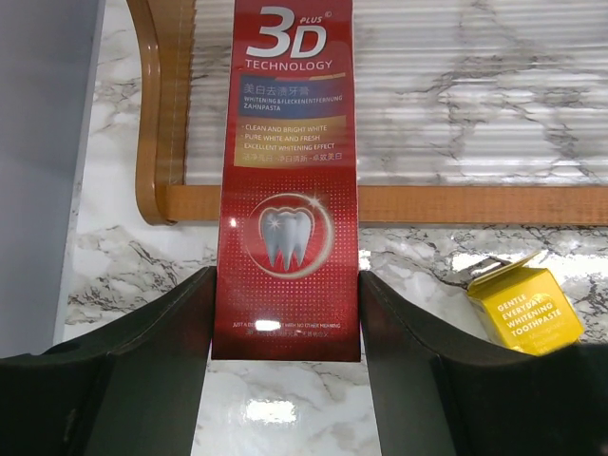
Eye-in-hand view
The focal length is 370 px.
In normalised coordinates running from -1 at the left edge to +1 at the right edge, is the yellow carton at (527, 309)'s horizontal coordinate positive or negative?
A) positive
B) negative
A

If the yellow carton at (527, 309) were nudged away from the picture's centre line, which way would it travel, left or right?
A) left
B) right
B

